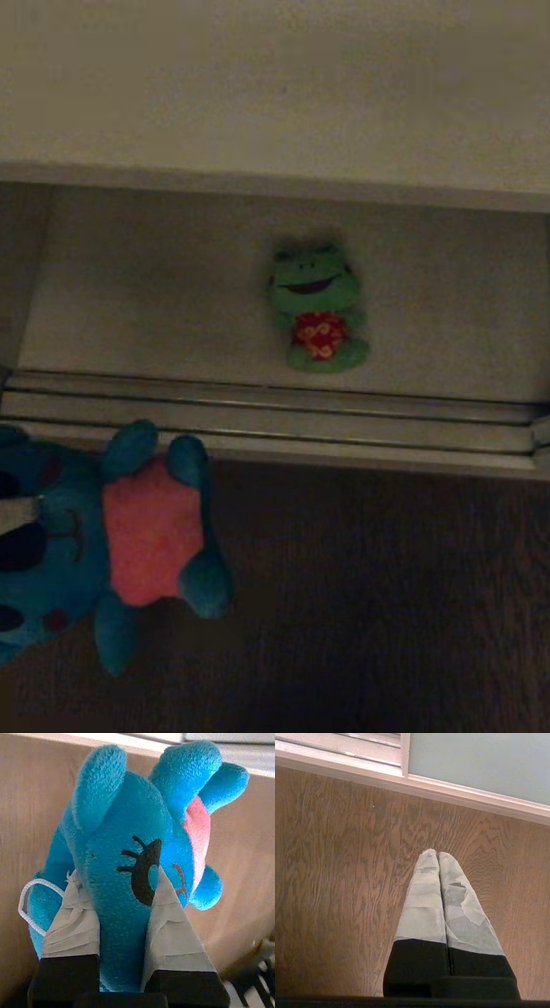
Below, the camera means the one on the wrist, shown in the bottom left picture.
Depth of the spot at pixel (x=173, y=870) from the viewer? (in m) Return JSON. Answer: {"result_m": 0.147}
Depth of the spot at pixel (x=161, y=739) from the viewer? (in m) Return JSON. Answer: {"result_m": 0.649}
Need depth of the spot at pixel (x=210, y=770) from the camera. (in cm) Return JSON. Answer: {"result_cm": 15.8}
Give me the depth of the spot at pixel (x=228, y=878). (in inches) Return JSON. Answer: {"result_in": 53.5}
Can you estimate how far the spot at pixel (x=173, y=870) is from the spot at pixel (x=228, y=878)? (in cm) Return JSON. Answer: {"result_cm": 127.6}
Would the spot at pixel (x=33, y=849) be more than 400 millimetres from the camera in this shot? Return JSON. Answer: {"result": true}
